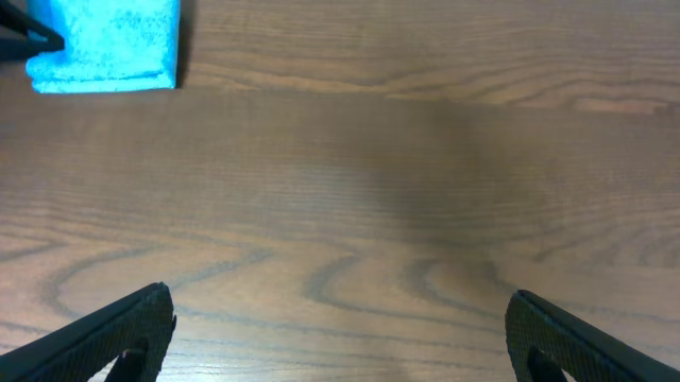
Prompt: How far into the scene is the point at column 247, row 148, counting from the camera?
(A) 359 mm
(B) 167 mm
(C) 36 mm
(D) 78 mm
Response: A

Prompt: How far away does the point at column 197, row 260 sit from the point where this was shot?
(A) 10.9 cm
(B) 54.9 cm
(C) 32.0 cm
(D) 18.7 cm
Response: C

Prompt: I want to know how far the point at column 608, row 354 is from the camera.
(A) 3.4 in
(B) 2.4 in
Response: B

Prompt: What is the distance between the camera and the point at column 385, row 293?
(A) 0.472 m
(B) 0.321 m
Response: B

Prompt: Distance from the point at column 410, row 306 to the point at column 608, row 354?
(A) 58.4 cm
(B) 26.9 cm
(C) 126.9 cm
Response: B

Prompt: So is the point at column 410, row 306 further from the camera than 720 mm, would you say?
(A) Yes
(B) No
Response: B

